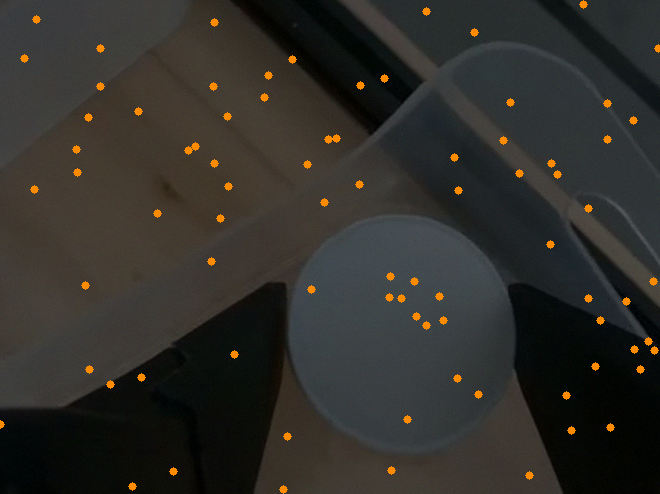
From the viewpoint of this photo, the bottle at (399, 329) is 9.8 cm away.
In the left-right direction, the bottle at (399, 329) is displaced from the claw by 0.2 cm left.
